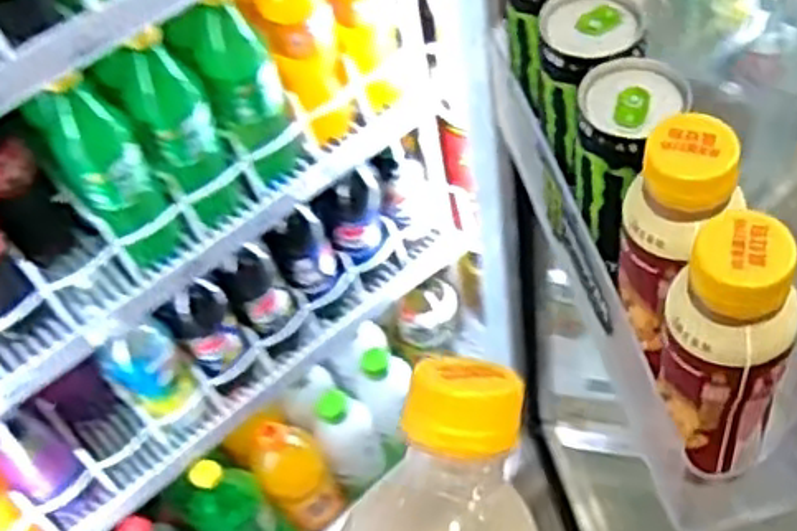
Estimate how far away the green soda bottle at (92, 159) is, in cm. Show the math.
Opposite edges: (51, 86), (167, 260)
Physical size ≈ 18.8 cm
Apparent size = √((167 - 51)² + (260 - 86)²) = 209 px
Focal length ≈ 970 px
Distance = focal length × physical size / apparent size = 970 × 18.8 / 209 = 87.3 cm
